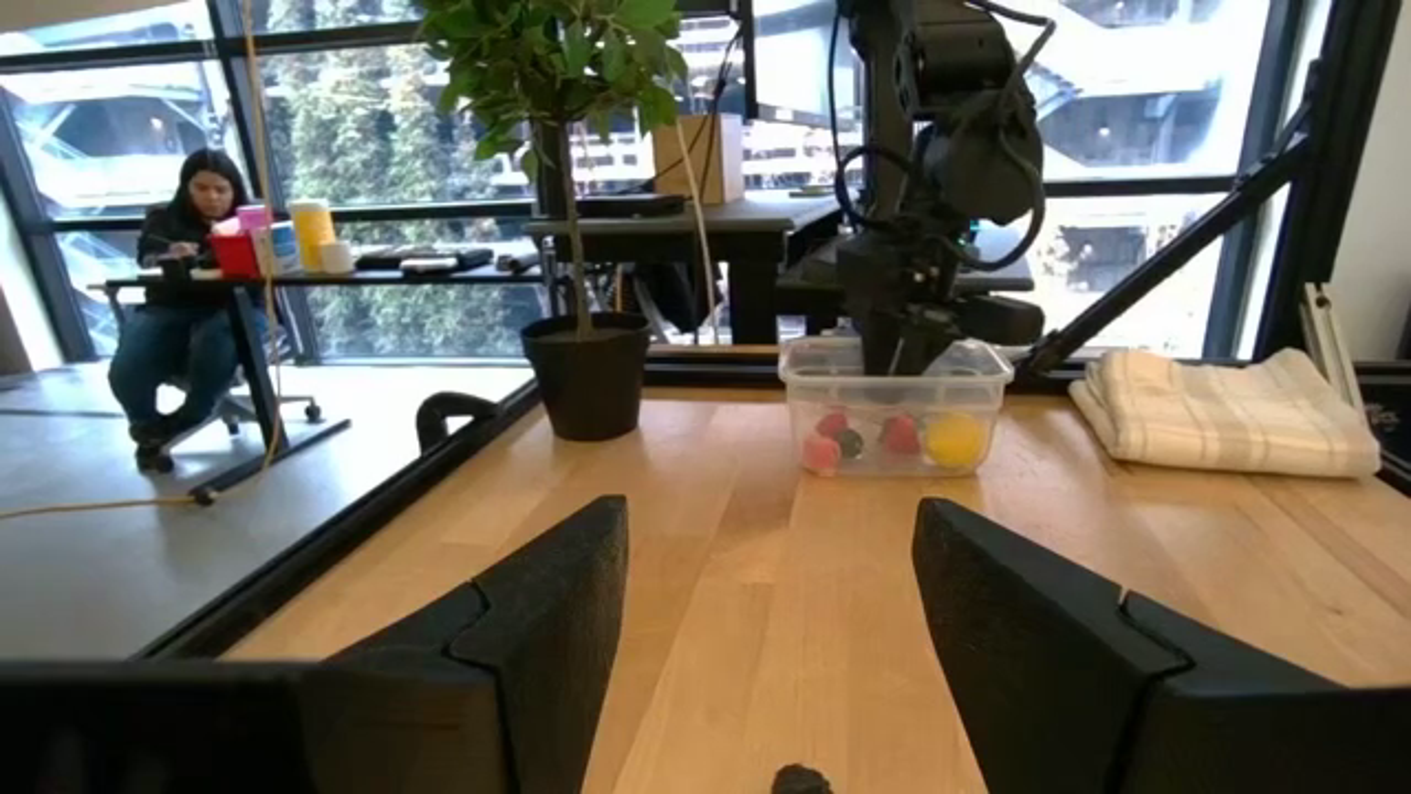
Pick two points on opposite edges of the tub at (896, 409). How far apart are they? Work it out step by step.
Actual size ≈ 15.5 cm
Edge pixels: (788, 404), (1002, 404)
Size in pixels = 1002 - 788 = 214 px
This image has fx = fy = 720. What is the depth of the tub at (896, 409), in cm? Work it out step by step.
Depth = focal length * actual size / size in pixels = 720 * 15.5 / 214 = 52.1 cm
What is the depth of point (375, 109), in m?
3.016
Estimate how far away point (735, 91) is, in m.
1.120
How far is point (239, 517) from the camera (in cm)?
210.2
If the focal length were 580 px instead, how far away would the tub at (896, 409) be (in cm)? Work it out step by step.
Depth = focal length * actual size / size in pixels = 580 * 15.5 / 214 = 42.0 cm
